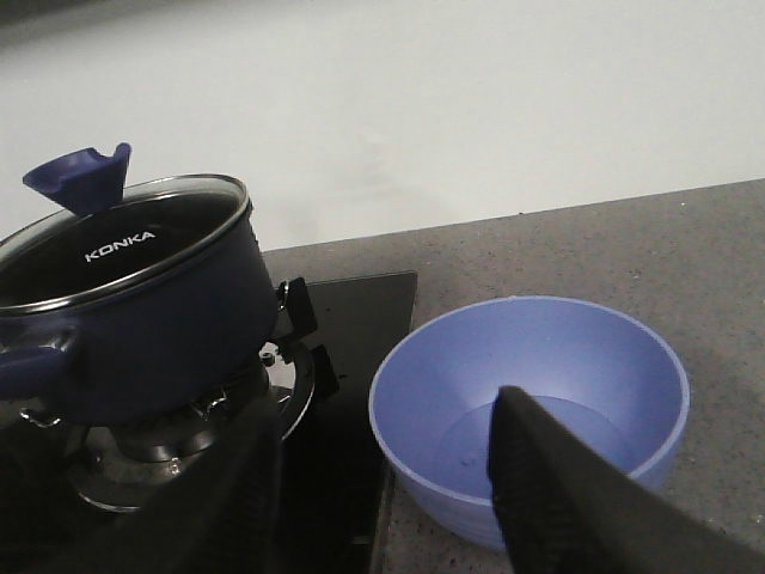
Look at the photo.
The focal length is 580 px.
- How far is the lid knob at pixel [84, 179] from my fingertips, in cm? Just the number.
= 30.5
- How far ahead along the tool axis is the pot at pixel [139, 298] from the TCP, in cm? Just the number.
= 18.3
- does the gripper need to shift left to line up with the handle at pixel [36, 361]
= yes
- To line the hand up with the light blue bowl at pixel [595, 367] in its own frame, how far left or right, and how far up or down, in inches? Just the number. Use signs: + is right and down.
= (4.8, 3.8)
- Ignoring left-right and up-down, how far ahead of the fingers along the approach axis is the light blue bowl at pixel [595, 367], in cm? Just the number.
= 19.4
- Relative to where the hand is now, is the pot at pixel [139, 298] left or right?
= left
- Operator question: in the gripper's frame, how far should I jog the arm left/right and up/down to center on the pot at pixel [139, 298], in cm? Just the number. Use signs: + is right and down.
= (-12.6, 4.7)
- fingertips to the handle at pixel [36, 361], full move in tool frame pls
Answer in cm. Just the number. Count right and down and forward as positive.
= (-16.1, 6.3, 14.6)
